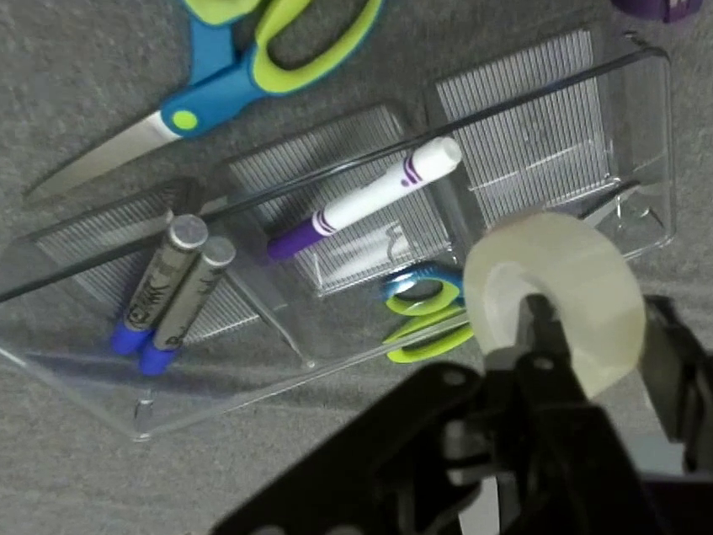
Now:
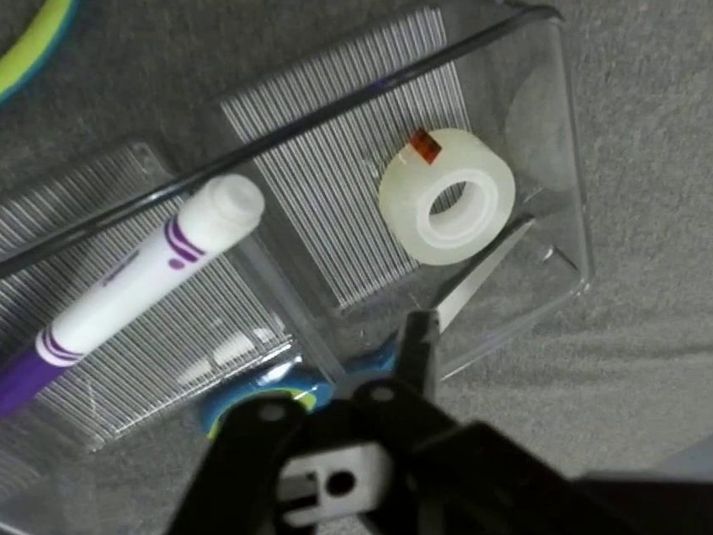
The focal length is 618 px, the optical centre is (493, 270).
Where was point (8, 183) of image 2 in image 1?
[310, 122]
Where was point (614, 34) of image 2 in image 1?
out of view
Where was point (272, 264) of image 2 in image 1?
[453, 193]
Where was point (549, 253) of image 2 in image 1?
[645, 212]
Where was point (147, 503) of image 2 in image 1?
[340, 340]
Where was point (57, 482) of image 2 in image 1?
[294, 312]
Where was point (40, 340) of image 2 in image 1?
[315, 217]
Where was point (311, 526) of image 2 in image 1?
on the gripper
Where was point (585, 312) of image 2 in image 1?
[676, 266]
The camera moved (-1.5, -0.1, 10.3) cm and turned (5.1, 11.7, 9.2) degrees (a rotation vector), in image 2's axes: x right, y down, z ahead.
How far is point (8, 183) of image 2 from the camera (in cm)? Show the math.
Same point in image 1: (310, 122)
Lens distortion: small
Without the rotation = (310, 122) rotated by (-5.1, -11.7, -9.2) degrees = (147, 212)
Disparity in x = 147 - 8 = 139 px
Pixels from centre = 147 - 493 = -346 px
Depth = (focal length * move right - pixels from centre * move ahead) / disparity = (618 * (-1.5) - (-346) * 10.3) / 139 = (-927 - (-3563.8)) / 139 = 2636.8 / 139 = 19.0 cm
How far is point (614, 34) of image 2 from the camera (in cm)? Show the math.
Same point in image 1: out of view, so can't triangulate
Depth by eye: about 27.0 cm
